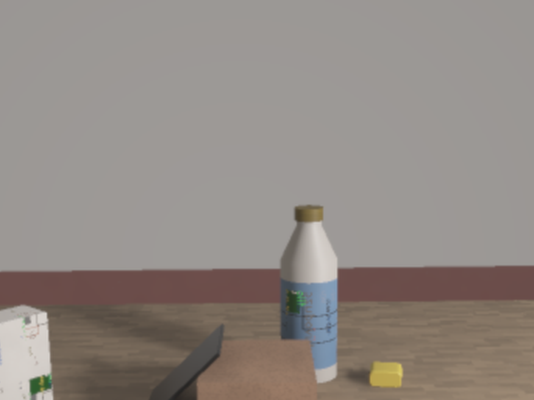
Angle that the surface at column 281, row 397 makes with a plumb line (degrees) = 0
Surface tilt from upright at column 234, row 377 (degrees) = 88
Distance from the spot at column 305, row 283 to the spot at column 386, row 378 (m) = 0.128
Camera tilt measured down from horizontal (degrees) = 9
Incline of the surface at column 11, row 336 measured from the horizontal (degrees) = 90
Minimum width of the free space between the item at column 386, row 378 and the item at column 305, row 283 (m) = 0.036
